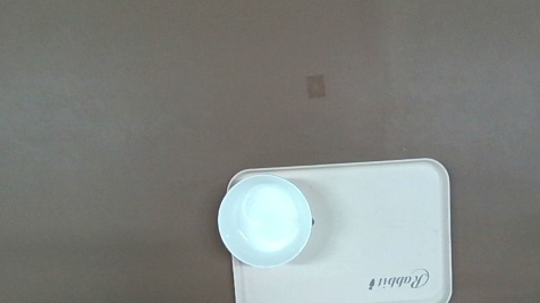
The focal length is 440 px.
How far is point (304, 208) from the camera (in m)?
0.559
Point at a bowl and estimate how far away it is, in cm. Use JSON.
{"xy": [264, 215], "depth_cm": 59.3}
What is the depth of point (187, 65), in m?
0.588
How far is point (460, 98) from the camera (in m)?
0.595
